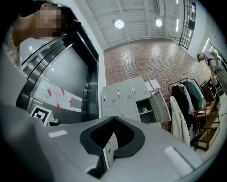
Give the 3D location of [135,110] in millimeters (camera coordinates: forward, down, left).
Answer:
(783, 321, -342)

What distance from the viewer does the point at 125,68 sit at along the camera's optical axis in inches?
71.84

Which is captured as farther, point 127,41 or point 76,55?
point 127,41

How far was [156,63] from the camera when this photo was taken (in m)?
1.490

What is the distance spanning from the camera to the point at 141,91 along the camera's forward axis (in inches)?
35.19

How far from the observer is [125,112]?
0.823 m

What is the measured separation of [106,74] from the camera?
2006 millimetres

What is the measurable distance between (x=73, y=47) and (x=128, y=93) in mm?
1561

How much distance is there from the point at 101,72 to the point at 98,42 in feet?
8.726

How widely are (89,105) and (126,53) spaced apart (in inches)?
104.71

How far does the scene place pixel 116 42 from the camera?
119.73 inches

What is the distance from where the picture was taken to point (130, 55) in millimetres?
2102

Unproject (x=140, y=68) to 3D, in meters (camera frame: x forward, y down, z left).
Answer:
(1.604, -0.716, -0.884)

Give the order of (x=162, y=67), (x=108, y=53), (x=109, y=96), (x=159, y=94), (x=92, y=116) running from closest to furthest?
(x=159, y=94) < (x=92, y=116) < (x=109, y=96) < (x=162, y=67) < (x=108, y=53)

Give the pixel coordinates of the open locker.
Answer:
[146, 107]

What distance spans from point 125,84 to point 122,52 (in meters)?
2.295

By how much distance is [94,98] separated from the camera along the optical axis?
2.975 feet

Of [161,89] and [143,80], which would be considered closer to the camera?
[161,89]
